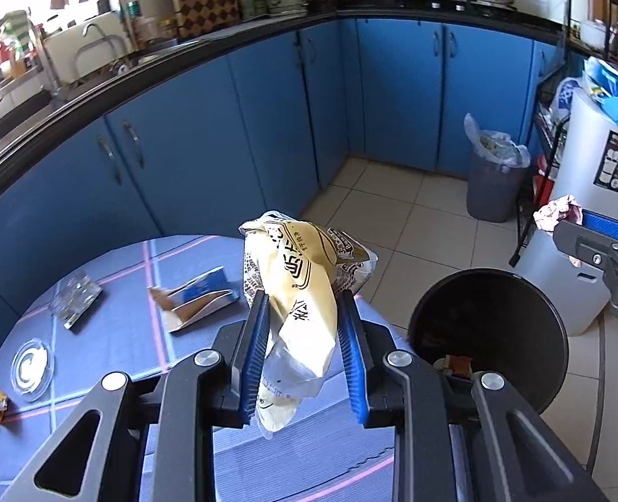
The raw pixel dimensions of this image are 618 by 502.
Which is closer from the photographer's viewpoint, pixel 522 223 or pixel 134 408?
pixel 134 408

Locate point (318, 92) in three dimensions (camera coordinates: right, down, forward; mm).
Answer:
(38, -614, 1090)

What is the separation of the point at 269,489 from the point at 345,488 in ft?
0.184

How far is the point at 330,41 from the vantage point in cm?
104.0

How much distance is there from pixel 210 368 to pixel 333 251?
0.061 metres

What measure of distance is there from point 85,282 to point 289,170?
86.8 cm

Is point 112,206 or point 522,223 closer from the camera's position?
point 112,206

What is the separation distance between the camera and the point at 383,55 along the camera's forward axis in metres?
1.083

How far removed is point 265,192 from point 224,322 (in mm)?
765

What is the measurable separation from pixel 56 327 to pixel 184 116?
52.4cm

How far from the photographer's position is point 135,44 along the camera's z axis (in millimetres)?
782

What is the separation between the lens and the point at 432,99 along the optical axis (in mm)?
1126

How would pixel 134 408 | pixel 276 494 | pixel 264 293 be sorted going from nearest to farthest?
pixel 134 408 < pixel 264 293 < pixel 276 494

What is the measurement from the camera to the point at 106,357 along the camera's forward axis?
267mm

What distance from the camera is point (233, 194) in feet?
2.840

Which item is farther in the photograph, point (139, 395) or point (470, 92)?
point (470, 92)

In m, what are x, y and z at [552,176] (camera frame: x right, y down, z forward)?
(0.716, -0.202, 0.678)

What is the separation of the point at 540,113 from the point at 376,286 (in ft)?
2.831

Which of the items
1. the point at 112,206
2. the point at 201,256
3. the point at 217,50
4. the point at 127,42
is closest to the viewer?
the point at 201,256

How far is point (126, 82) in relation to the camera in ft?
1.509

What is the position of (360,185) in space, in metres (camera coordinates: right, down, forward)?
(0.241, -0.303, 1.412)

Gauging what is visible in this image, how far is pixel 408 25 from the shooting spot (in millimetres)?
931

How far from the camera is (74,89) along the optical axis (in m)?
0.640
